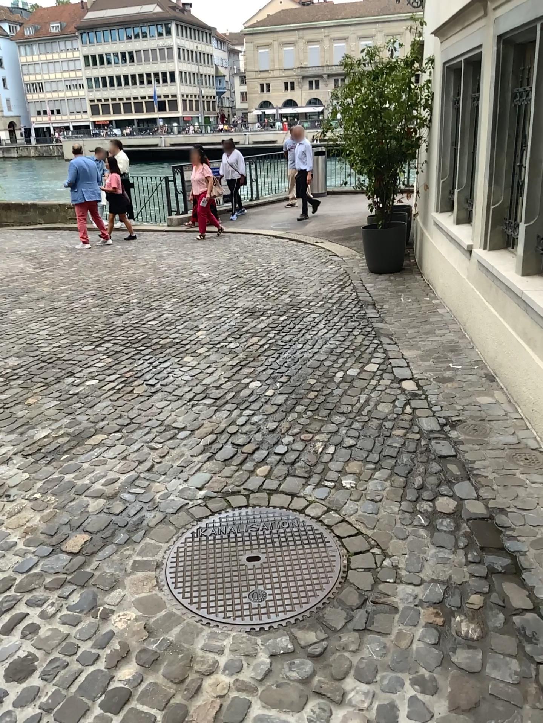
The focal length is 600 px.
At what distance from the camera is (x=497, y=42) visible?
410 centimetres

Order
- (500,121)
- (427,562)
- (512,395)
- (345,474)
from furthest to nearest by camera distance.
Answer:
(500,121) → (512,395) → (345,474) → (427,562)

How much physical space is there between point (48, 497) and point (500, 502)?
2.09m

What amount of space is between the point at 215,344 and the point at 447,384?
1.92m

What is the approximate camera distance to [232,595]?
7.19 ft

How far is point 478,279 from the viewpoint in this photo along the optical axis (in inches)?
174

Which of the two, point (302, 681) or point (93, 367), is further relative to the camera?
point (93, 367)

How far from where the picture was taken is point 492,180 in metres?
4.38

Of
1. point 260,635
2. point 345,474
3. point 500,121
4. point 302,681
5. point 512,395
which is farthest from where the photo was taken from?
point 500,121

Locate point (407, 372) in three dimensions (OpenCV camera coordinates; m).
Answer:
(0.97, 0.14, 4.23)

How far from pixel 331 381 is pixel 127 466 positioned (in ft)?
5.29

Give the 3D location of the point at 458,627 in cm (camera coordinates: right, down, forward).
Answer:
(63, 92, 202)

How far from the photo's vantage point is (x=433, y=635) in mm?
1988

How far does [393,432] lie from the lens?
3.39 m

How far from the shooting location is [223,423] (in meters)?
3.59

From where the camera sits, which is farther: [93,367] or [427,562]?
[93,367]

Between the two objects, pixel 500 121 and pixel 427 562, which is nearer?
pixel 427 562

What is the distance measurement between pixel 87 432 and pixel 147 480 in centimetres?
71

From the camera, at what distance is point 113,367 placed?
14.8 feet

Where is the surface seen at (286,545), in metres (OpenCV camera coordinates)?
(0.06, 0.79, 2.47)

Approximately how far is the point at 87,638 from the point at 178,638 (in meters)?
0.30

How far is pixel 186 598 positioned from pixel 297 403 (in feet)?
5.91

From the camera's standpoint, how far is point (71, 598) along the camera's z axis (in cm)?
219
